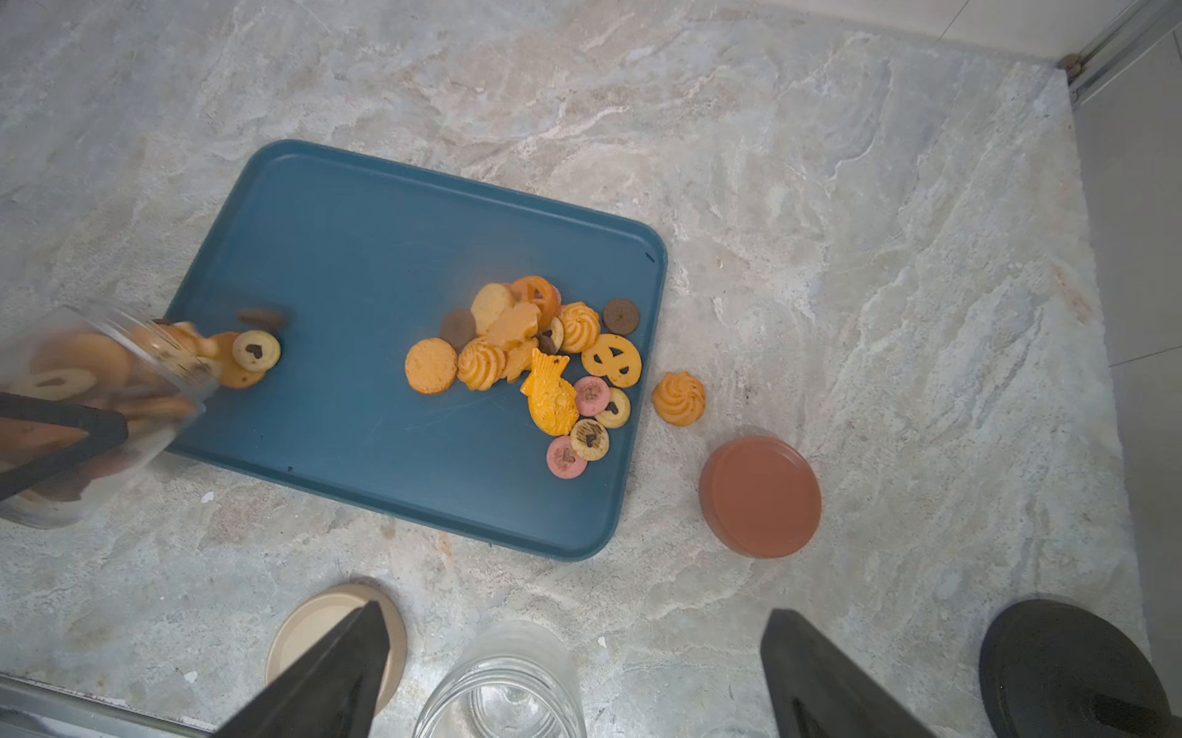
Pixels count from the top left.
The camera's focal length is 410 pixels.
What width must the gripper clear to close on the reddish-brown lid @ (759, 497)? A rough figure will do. 9 cm
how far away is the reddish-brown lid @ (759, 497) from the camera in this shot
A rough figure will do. 30 cm
